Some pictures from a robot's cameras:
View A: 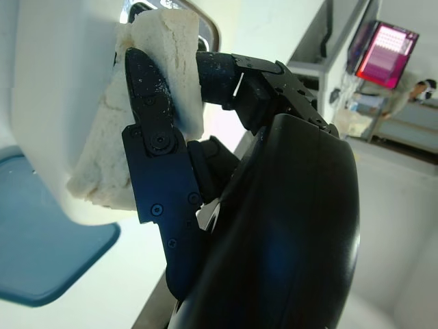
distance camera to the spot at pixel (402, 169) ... 4.16 metres
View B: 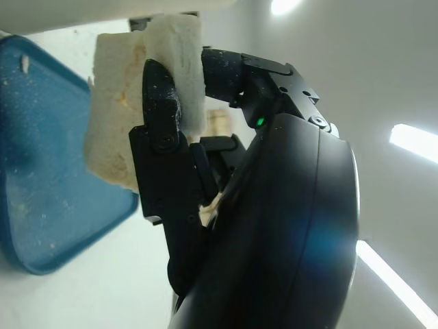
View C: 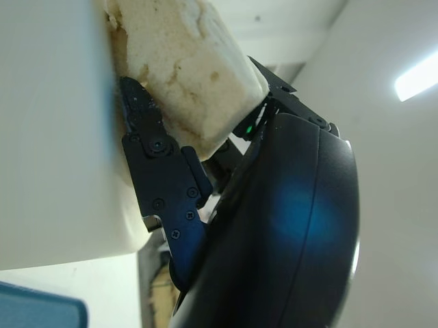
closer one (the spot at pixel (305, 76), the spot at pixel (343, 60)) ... The spot at pixel (343, 60)
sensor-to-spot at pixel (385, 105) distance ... 2.21 metres
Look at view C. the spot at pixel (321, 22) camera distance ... 2.65 metres
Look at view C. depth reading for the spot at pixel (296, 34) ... 2.81 metres
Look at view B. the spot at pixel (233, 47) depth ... 4.84 metres
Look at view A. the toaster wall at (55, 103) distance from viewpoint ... 0.13 metres
